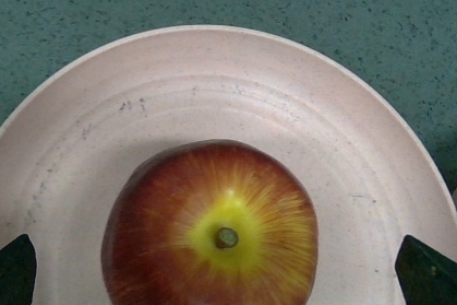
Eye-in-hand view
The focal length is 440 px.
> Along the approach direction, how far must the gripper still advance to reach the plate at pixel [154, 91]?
12.3 cm
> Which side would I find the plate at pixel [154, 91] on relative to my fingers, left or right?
left
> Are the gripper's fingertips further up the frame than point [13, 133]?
no
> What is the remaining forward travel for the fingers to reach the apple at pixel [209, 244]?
2.6 cm
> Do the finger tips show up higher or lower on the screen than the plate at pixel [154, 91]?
lower
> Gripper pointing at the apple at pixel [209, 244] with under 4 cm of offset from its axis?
yes
